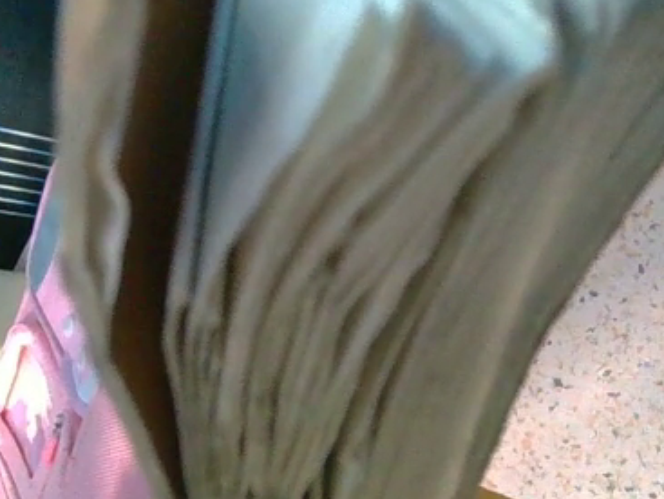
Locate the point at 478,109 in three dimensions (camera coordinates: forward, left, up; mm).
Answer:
(50, -10, 10)

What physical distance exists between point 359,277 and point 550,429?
0.228 metres

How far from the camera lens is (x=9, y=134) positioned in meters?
0.639

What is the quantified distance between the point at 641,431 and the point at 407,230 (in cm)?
21.3

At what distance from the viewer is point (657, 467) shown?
0.228 m

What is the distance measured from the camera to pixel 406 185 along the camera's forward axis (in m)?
0.051

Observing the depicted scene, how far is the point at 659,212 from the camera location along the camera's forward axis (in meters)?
0.234

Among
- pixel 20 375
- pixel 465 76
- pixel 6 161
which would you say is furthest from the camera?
pixel 6 161

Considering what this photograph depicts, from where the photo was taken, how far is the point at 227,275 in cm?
5.4

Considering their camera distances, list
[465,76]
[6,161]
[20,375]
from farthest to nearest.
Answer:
1. [6,161]
2. [20,375]
3. [465,76]

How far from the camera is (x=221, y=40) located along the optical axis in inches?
2.27

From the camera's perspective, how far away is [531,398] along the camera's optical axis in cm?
26.5

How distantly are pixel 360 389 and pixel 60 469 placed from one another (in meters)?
0.470

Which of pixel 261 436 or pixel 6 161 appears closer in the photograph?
pixel 261 436

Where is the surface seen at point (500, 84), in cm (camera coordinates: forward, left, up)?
(5.0, -1.2, 1.2)

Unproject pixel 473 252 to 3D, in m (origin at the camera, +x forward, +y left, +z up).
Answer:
(0.053, -0.011, 0.000)

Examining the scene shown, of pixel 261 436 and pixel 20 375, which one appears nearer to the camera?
pixel 261 436

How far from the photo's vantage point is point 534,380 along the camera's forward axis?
264 millimetres

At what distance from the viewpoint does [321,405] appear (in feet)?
0.176

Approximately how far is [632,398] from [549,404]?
32mm

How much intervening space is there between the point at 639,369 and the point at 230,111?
8.50 inches
